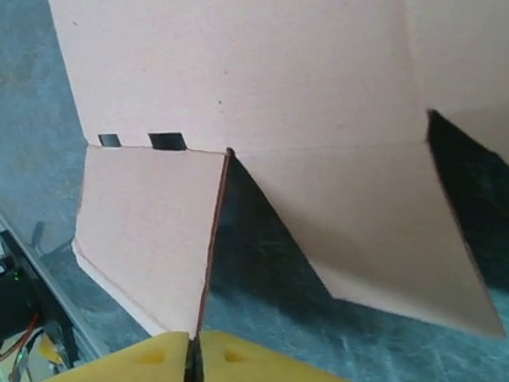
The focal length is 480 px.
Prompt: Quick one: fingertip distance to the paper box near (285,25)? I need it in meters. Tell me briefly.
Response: The paper box near (285,25) is located 0.066 meters from the end effector's fingertips.

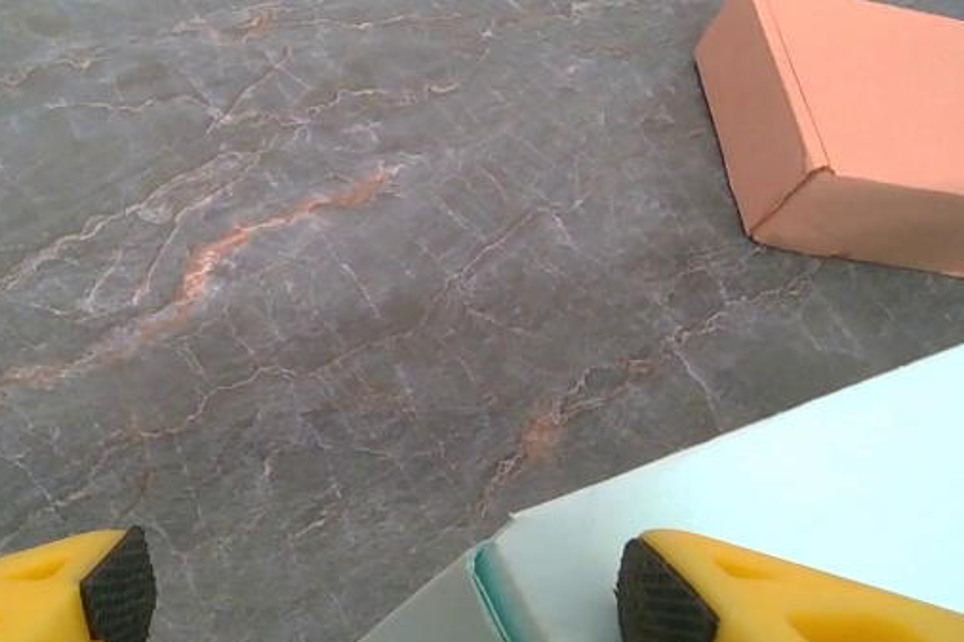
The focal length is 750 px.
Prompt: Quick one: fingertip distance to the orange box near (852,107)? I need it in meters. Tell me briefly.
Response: The orange box near (852,107) is located 0.265 meters from the end effector's fingertips.

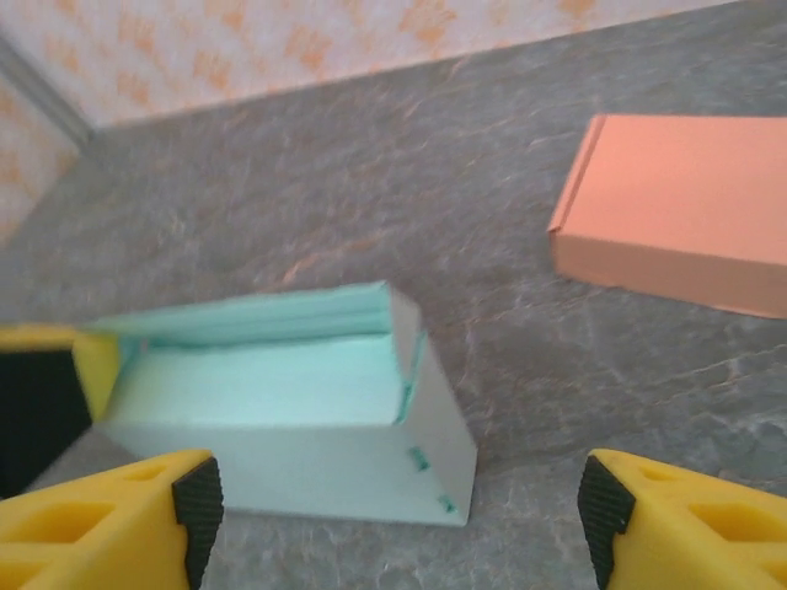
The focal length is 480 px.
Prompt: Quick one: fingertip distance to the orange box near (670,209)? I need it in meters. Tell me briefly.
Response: The orange box near (670,209) is located 0.228 meters from the end effector's fingertips.

